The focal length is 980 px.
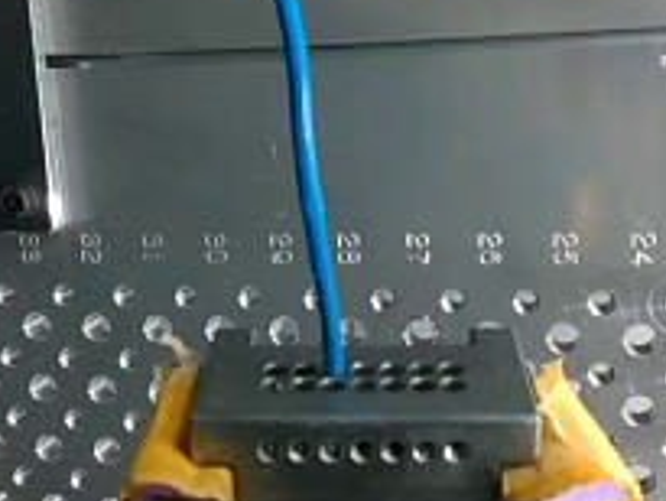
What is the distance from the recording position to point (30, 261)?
0.302 metres

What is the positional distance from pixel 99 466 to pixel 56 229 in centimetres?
7.7

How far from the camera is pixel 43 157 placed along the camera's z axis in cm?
28.8

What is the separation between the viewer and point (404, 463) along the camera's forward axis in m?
0.122

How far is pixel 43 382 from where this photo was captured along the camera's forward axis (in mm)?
312

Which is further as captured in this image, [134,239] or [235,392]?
[134,239]

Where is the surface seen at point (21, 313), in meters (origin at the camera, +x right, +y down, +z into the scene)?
(-0.097, 0.020, 0.306)

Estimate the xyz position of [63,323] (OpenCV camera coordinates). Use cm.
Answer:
(-8.3, 2.3, 30.3)

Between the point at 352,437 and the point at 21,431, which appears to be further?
the point at 21,431

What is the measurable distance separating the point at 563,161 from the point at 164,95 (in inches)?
4.48

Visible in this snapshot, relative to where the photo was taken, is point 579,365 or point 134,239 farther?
point 134,239

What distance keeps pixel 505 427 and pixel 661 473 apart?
0.168 m

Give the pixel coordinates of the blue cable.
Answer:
(300, 141)

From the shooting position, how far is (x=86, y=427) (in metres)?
0.308

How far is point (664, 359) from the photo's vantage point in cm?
26.2

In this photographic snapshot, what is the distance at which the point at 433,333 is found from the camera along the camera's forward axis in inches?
10.88

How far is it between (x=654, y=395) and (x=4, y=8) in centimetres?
21.2

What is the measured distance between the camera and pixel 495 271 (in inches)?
10.57
